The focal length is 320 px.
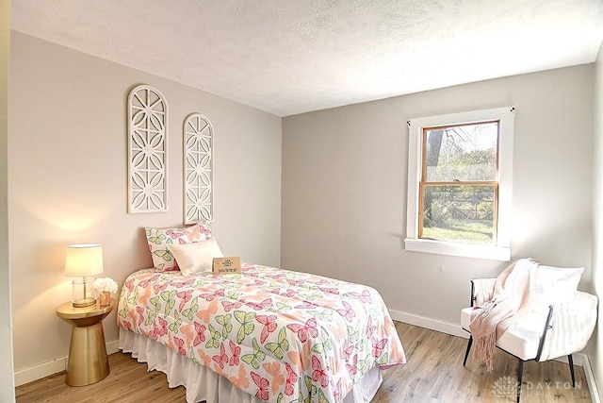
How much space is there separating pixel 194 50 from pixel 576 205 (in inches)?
134

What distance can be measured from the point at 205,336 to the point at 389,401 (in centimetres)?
135

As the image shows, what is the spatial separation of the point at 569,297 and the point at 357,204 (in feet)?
7.08

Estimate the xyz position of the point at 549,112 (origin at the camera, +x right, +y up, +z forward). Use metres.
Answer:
(2.17, 0.78, 2.84)

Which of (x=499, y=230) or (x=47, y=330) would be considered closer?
(x=47, y=330)

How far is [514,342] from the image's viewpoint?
230 centimetres

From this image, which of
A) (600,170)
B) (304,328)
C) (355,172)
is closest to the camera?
(304,328)

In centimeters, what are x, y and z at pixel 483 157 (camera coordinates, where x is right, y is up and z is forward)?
(181, 44, 321)

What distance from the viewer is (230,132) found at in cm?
394

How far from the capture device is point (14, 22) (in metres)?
2.21

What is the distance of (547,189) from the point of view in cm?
285

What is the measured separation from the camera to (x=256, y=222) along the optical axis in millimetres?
4336

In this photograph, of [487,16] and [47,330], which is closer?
[487,16]

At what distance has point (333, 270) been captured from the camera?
13.9 ft

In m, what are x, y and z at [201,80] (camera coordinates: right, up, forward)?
(-1.02, 1.22, 3.28)

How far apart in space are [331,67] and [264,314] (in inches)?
84.1

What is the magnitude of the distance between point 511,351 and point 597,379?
0.53 m

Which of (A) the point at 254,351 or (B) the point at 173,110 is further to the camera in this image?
(B) the point at 173,110

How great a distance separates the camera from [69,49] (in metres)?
2.59

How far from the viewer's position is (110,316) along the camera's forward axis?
2.89 metres

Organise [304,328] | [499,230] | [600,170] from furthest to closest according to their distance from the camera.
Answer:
[499,230]
[600,170]
[304,328]

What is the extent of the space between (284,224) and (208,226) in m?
1.39

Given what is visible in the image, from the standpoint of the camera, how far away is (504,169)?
9.95ft
